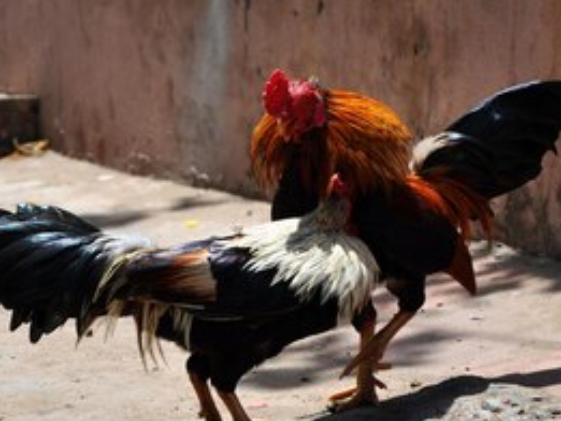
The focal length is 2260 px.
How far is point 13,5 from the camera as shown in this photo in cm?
1087

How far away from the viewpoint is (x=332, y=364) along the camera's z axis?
7410mm

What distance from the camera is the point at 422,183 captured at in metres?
6.74

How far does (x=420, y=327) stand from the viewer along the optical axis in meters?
7.57

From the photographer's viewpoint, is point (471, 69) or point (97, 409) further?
point (471, 69)

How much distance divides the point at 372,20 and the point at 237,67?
96 cm

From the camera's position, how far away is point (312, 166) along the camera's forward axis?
21.3 feet

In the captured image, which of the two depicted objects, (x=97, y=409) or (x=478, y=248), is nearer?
(x=97, y=409)

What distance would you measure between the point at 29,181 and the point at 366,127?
13.3 ft

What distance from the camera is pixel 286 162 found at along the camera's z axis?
6541 millimetres

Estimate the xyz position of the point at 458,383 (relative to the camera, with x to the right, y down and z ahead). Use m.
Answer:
(0.52, 0.50, 6.52)

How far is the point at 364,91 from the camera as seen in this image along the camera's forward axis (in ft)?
28.9

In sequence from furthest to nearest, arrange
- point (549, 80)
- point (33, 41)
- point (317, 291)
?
1. point (33, 41)
2. point (549, 80)
3. point (317, 291)

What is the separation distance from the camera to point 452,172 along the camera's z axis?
22.6 feet

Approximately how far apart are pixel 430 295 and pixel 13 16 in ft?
12.1

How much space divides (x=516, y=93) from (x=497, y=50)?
117 centimetres

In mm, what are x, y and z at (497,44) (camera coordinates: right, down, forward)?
(781, -599, 8131)

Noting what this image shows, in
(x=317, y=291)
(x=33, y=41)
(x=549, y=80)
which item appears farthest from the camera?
(x=33, y=41)

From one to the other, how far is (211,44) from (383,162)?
10.7 feet

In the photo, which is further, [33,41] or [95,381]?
[33,41]

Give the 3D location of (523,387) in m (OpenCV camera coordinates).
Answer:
(0.69, 0.50, 6.38)

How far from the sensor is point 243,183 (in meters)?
9.51

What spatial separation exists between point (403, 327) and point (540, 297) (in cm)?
61
